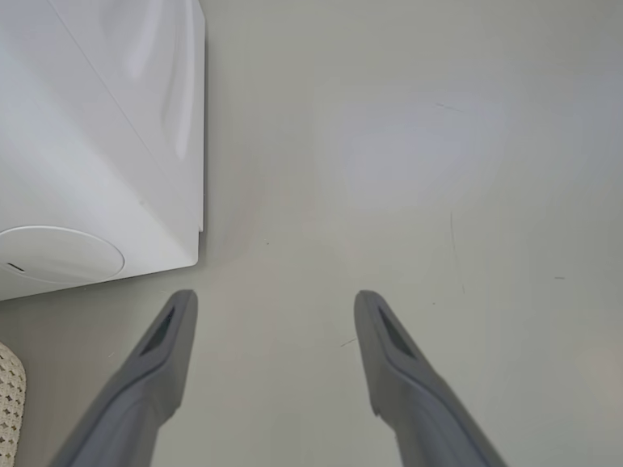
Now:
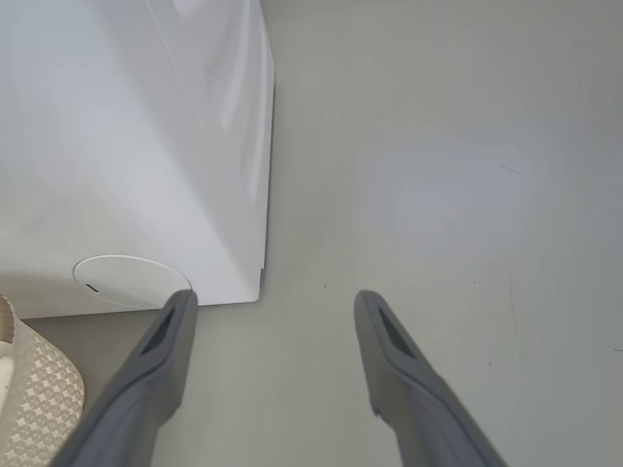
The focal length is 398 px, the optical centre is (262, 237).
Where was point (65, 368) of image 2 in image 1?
[0, 353]
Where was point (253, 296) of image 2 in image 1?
[191, 260]
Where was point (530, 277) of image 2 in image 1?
[468, 212]
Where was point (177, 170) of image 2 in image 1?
[70, 121]
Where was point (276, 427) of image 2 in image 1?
[225, 387]
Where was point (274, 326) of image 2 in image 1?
[217, 287]
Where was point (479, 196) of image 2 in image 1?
[416, 136]
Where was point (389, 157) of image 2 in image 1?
[327, 105]
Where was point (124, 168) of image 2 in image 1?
[8, 123]
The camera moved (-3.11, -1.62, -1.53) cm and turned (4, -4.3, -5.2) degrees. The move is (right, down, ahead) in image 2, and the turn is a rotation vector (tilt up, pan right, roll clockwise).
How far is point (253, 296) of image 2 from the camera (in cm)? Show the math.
Match in image 1: (191, 260)
Lens distortion: small
Corrected for the turn = (191, 260) rotated by (-4, 4.3, 5.2) degrees = (218, 282)
Disparity in x = 218 − 253 = -35 px
Pixels from centre = 218 − 262 = -44 px
Depth = (focal length × move right − pixels from centre × move ahead) ÷ disparity = (398 × (-3.11) − (-44) × (-1.53)) ÷ (-35) = (-1237.78 − 67.32) ÷ (-35) = -1305.1 ÷ (-35) = 37.3 cm
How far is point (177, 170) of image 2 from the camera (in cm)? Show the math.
Match in image 1: (70, 121)
Lens distortion: small
Corrected for the turn = (70, 121) rotated by (-4, 4.3, 5.2) degrees = (118, 139)
Disparity in x = 118 − 177 = -59 px
Pixels from centre = 118 − 262 = -144 px
Depth = (focal length × move right − pixels from centre × move ahead) ÷ disparity = (398 × (-3.11) − (-144) × (-1.53)) ÷ (-59) = (-1237.78 − 220.32) ÷ (-59) = -1458.1 ÷ (-59) = 24.7 cm
